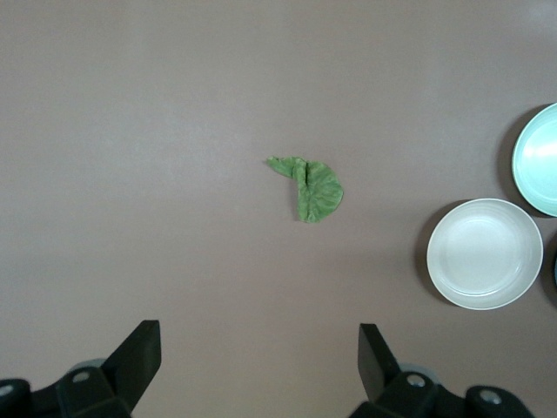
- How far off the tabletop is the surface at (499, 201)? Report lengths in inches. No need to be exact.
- About 1 inch
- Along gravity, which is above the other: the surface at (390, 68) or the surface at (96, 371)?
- The surface at (96, 371)
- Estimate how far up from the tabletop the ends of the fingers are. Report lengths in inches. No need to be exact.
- About 18 inches
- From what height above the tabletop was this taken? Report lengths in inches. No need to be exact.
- About 24 inches
